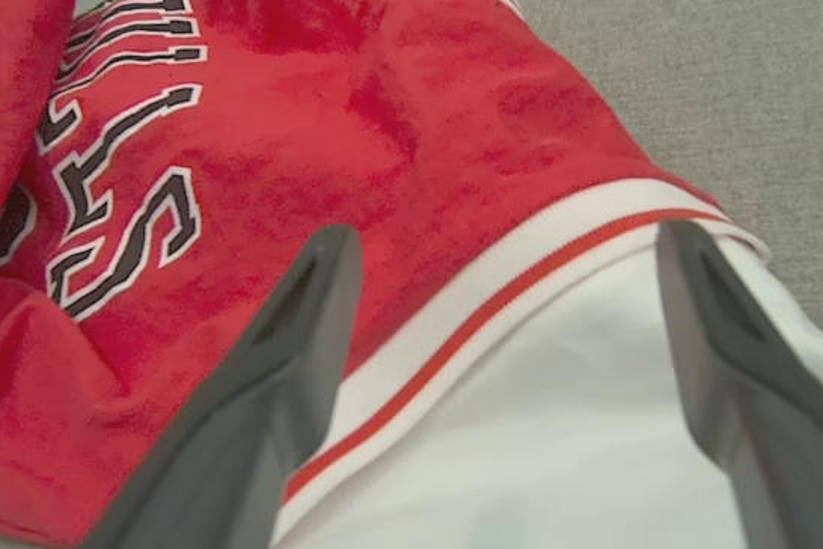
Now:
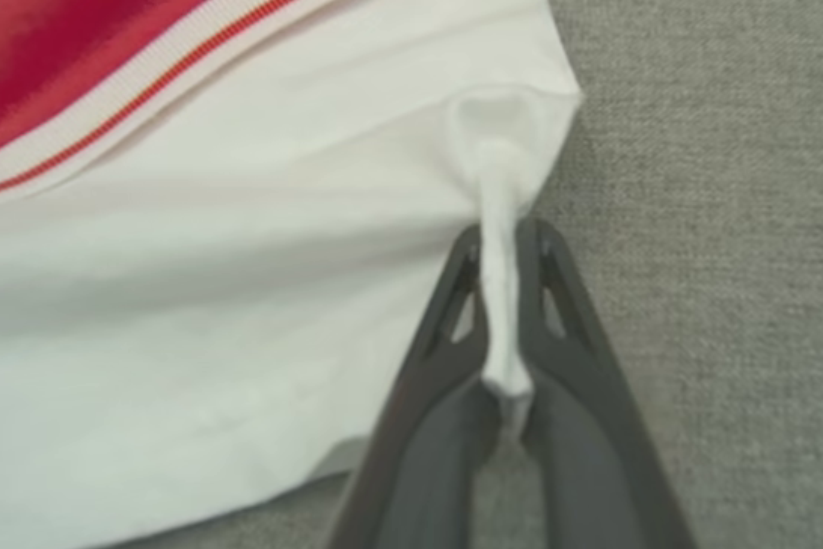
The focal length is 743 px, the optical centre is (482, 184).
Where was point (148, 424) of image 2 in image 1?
out of view
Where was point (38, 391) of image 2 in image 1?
out of view
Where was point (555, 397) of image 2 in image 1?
on the gripper
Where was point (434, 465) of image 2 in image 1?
on the gripper
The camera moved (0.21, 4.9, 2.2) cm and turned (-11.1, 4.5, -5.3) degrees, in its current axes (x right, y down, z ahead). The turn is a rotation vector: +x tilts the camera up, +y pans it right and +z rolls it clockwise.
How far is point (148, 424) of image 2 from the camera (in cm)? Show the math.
Same point in image 1: out of view, so can't triangulate
Depth ≈ 11.7 cm
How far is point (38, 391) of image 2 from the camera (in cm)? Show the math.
Same point in image 1: out of view, so can't triangulate
Depth ≈ 12.0 cm
